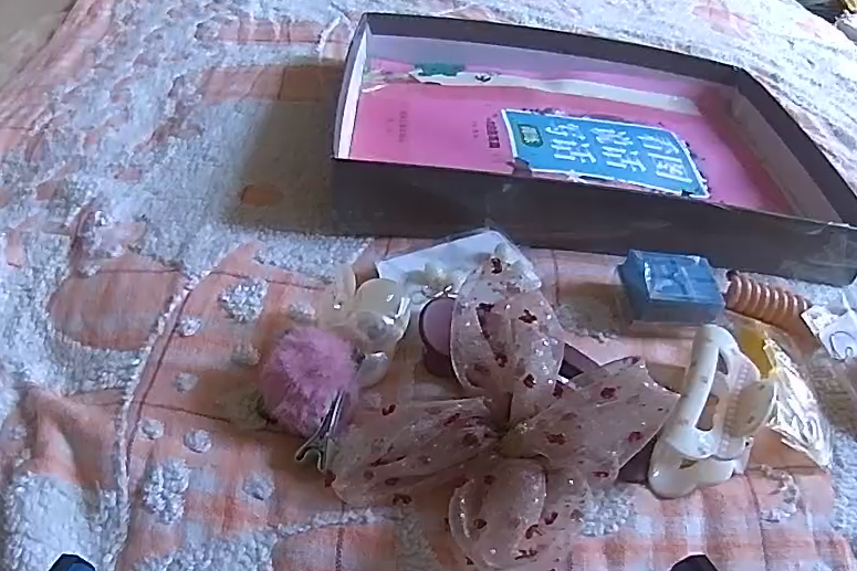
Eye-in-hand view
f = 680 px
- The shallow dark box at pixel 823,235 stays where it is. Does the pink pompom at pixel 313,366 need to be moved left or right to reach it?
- Right
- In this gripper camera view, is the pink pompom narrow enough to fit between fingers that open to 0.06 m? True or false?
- True
